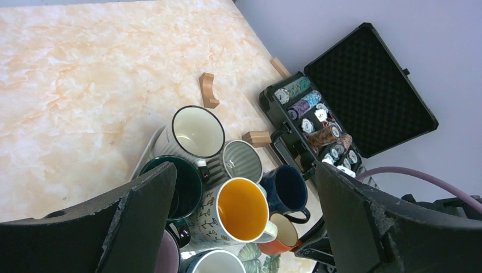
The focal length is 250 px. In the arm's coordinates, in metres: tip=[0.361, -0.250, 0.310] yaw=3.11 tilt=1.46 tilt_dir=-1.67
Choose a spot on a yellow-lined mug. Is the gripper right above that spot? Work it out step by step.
Yellow-lined mug: pixel (229, 207)
Spot straight below the gripper: (134, 239)
Gap right in the image ~ 0.118 m
Gap up in the image ~ 0.050 m
Image right, in the arm's axes = (cos(yaw), sin(yaw)) = (cos(3.11), sin(3.11)) = (-1.000, 0.032)
Image up, in the arm's axes = (-sin(yaw), cos(yaw)) = (-0.032, -1.000)
Move = gap right * image right + gap up * image up = 0.118 * (-1.000, 0.032) + 0.050 * (-0.032, -1.000) = (-0.120, -0.046) m
Goal = tip + move = (0.361, -0.250) + (-0.120, -0.046) = (0.241, -0.296) m
Distance to move = sqrt((-0.120)**2 + (-0.046)**2) = 0.129 m
Lined up (within 0.02 m)? 0.129 >= 0.02, so no
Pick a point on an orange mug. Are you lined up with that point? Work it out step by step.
Orange mug: pixel (286, 242)
Spot straight below the gripper: (134, 239)
Gap right in the image ~ 0.234 m
Gap up in the image ~ 0.010 m
Image right, in the arm's axes = (cos(yaw), sin(yaw)) = (cos(3.11), sin(3.11)) = (-1.000, 0.032)
Image up, in the arm's axes = (-sin(yaw), cos(yaw)) = (-0.032, -1.000)
Move = gap right * image right + gap up * image up = 0.234 * (-1.000, 0.032) + 0.010 * (-0.032, -1.000) = (-0.234, -0.003) m
Goal = tip + move = (0.361, -0.250) + (-0.234, -0.003) = (0.127, -0.253) m
Distance to move = sqrt((-0.234)**2 + (-0.003)**2) = 0.234 m
Lined up (within 0.02 m)? 0.234 >= 0.02, so no
